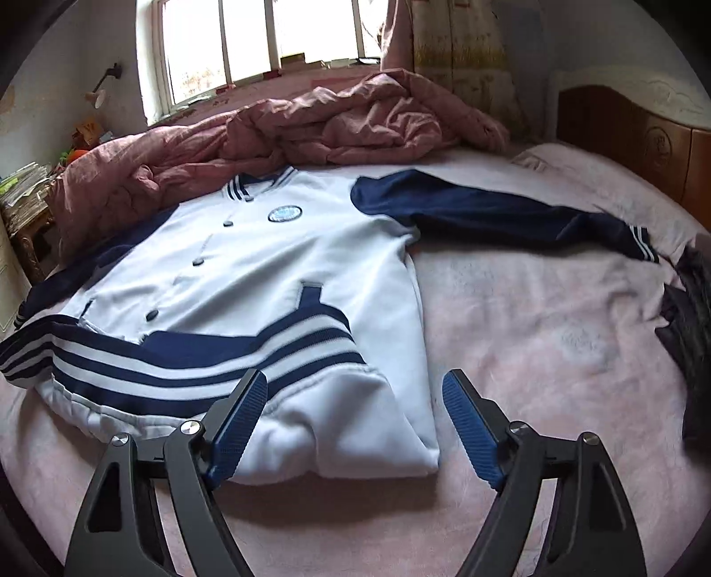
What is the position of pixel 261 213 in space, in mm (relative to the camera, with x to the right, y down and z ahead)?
(-166, -152, 447)

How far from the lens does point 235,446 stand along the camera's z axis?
7.4 cm

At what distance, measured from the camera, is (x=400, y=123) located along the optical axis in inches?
24.39

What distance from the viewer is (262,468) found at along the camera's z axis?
10.9 cm

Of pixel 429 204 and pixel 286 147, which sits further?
pixel 286 147

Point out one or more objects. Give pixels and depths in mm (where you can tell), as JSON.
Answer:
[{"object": "black garment", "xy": [689, 320]}, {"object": "pink bed sheet", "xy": [533, 333], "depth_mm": 194}]

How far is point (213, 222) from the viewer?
1.447ft

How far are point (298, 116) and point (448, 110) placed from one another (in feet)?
1.580

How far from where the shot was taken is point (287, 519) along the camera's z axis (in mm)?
110

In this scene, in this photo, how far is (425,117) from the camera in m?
0.625

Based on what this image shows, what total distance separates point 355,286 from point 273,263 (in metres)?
0.097

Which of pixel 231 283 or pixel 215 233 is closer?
pixel 231 283

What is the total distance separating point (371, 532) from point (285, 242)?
13.12 inches

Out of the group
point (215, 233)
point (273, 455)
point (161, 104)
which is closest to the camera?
point (273, 455)

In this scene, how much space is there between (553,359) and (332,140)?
2.266 ft

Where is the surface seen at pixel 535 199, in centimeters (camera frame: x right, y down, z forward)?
(33.9, -18.6, 40.6)

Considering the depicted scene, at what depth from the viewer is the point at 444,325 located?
0.703 ft

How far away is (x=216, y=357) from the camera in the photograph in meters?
0.177
